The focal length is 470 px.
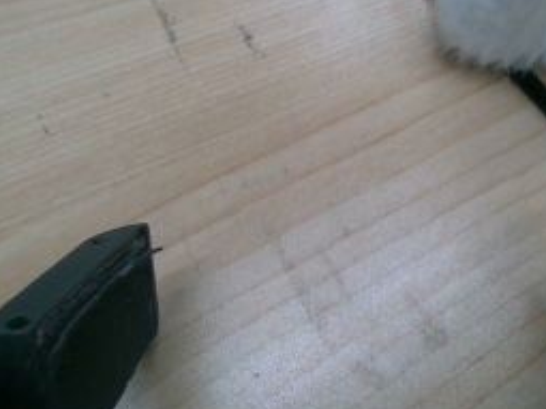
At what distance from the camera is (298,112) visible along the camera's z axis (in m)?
0.133

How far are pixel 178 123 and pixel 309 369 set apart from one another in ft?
0.251

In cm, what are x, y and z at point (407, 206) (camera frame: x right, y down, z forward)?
(3.4, 0.1, 11.6)

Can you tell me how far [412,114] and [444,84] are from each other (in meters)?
0.015

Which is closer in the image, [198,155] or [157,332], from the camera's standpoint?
[157,332]

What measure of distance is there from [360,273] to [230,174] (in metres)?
0.043

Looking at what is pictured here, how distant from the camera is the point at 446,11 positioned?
130mm

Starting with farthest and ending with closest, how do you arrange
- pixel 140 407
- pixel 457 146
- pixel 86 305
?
pixel 457 146, pixel 140 407, pixel 86 305

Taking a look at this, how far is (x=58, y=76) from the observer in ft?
0.482

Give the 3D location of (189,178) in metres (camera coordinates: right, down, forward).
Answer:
(-0.022, -0.007, 0.126)

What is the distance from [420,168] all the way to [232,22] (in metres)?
0.077

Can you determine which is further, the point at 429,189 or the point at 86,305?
the point at 429,189

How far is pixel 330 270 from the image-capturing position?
0.110 metres

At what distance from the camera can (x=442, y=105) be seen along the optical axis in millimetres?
129

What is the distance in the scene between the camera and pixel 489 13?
0.120 m

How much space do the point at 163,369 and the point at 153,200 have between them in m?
0.043

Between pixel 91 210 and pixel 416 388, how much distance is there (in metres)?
0.091

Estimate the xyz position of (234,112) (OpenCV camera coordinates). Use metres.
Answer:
(-0.011, -0.026, 0.135)

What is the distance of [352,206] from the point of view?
0.117 meters

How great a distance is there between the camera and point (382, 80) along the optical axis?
13.5 cm

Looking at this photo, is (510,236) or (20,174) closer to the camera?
(510,236)

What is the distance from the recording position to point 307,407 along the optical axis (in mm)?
96

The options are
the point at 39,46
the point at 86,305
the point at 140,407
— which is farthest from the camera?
the point at 39,46
